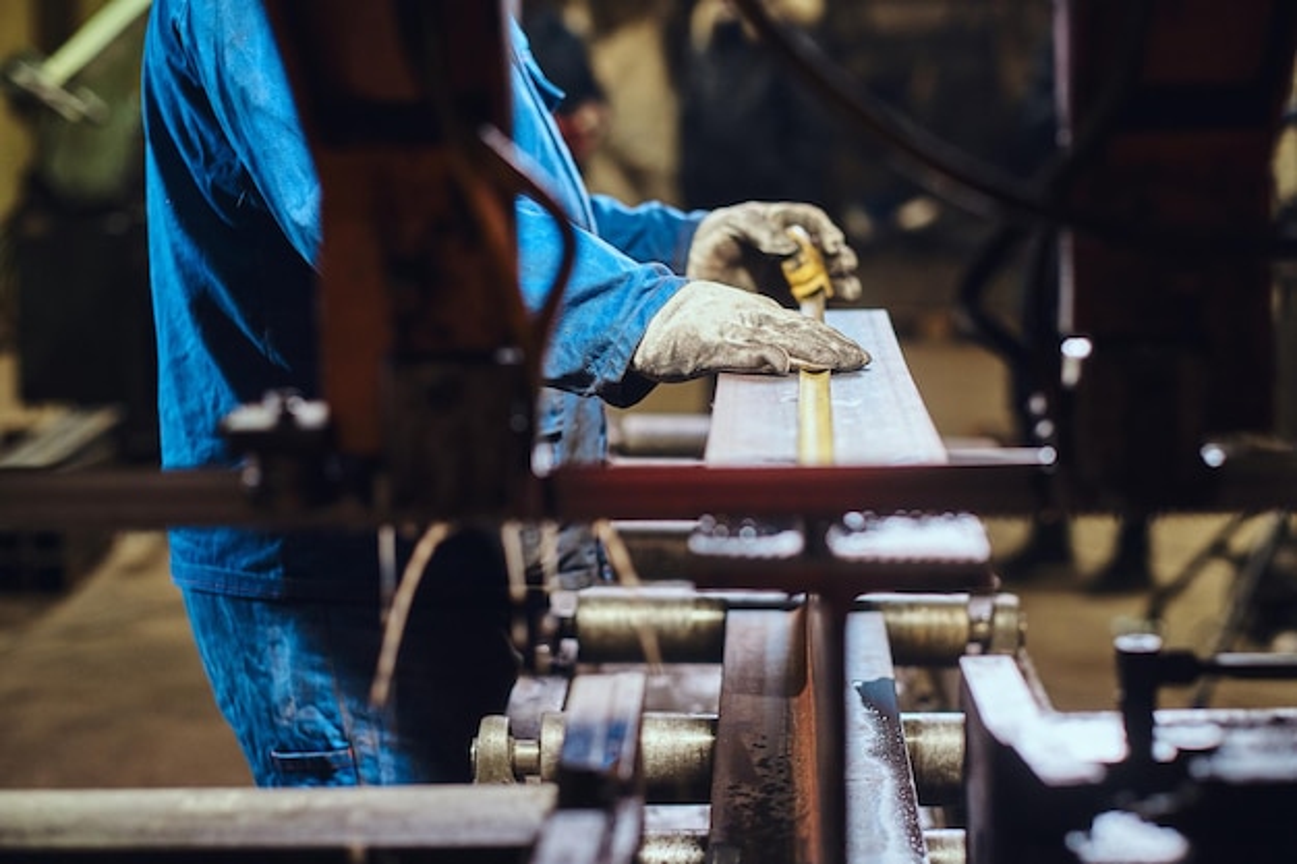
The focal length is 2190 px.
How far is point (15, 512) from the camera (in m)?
1.78
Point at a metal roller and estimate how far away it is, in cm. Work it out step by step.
Pixel: (697, 746)
Opposite edges: (473, 751), (962, 755)
Span in the image = √((962 − 473)² + (755 − 751)²) = 489 px
Real span ≈ 48.9 cm
Distance from the camera = focal length × real span / span in the image = 2190 × 48.9 / 489 = 219.0 cm
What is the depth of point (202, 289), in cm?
243.9
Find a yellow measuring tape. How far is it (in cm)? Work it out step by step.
Pixel: (809, 382)
Opposite edges: (804, 228), (817, 463)
Span in the image = √((817 − 804)² + (463 − 228)²) = 235 px
Real span ≈ 23.1 cm
Distance from the camera = focal length × real span / span in the image = 2190 × 23.1 / 235 = 215.3 cm
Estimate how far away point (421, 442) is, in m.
1.72
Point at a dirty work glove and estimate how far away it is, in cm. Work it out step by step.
Pixel: (736, 338)
Opposite edges: (645, 332), (862, 349)
Span in the image = √((862 − 645)² + (349 − 332)²) = 218 px
Real span ≈ 20.8 cm
Distance from the camera = focal length × real span / span in the image = 2190 × 20.8 / 218 = 209.0 cm
